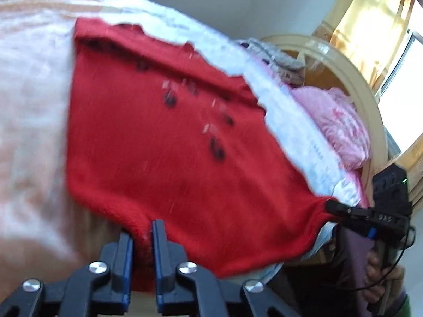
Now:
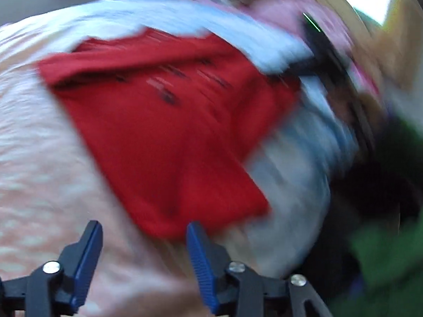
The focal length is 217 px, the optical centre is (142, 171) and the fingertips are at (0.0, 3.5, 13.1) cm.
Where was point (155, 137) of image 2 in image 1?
[136, 121]
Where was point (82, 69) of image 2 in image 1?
[113, 39]
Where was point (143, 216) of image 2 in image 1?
[77, 177]
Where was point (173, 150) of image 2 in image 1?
[145, 140]
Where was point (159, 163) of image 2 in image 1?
[124, 143]
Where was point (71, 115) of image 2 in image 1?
[76, 66]
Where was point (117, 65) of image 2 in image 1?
[144, 54]
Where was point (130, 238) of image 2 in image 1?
[55, 188]
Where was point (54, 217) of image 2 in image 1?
[4, 131]
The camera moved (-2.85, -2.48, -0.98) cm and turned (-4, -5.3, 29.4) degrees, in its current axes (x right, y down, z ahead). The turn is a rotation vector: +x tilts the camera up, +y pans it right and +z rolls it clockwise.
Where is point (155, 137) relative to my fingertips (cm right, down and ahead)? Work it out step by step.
In image 1: (136, 121)
Lens distortion: small
Corrected for the turn = (136, 121) rotated by (4, 5.3, -29.4) degrees = (127, 110)
Shift in x = 127 - 155 = -28 px
Pixels from centre = 127 - 142 = -15 px
Depth = (focal length * move right - pixels from centre * move ahead) / shift = (217 * (-2.85) - (-15) * (-0.98)) / (-28) = (-618.45 - 14.7) / (-28) = -633.15 / (-28) = 22.6 cm
Right of the camera = (x - centre x) * depth / focal length = (155 - 142) * 22.6 / 217 = 1.4 cm
Down from the camera = (y - centre y) * depth / focal length = (137 - 171) * 22.6 / 217 = -3.5 cm
From the fingertips = (right, down, depth) - fingertips = (1.4, -3.5, 22.6) - (0.0, 3.5, 13.1) = (1.4, -7.0, 9.5) cm
If I closed now, would that point be between the fingertips? no
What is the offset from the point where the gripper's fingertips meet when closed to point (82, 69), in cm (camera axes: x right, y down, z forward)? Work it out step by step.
In image 1: (113, 39)
Lens distortion: too large to triangulate
Depth by eye: about 26.9 cm
Right of the camera: about -8.3 cm
Down from the camera: about -14.2 cm
From the fingertips = (right, down, depth) - fingertips = (-8.3, -14.2, 26.9) - (0.0, 3.5, 13.1) = (-8.3, -17.7, 13.8) cm
If I closed now, would that point be between the fingertips? no
